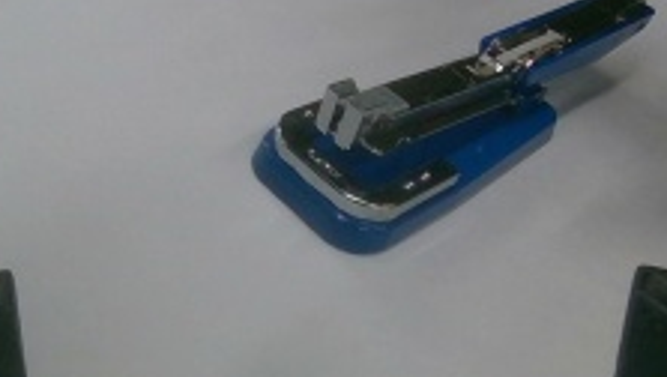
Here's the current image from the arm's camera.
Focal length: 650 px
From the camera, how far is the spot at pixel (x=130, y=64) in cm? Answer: 25.1 cm
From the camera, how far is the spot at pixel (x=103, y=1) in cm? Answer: 28.0 cm
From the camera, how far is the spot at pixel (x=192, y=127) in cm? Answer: 23.2 cm
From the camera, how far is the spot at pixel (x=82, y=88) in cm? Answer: 23.3 cm
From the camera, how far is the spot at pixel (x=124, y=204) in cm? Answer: 19.5 cm
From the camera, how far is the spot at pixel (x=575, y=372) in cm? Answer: 19.5 cm
